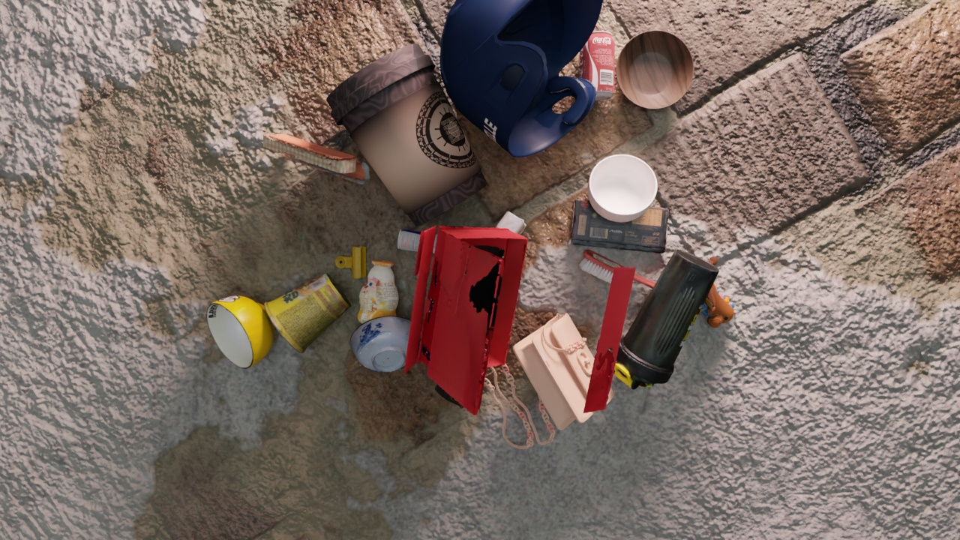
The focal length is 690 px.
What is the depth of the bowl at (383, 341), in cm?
108.3
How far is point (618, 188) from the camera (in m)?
1.043
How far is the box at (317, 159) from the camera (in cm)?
104.3
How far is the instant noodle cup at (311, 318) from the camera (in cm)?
109.2
